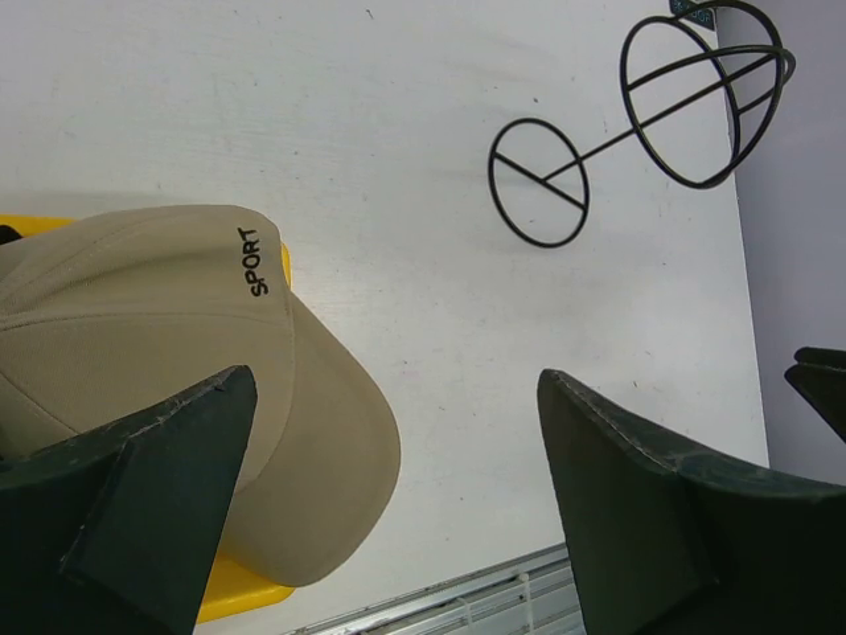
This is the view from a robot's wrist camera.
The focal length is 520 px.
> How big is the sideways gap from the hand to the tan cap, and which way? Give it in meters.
0.135 left
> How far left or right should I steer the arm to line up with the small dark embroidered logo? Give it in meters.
0.090 left
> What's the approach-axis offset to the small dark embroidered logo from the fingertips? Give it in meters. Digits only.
0.136
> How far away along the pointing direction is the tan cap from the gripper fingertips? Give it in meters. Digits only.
0.083
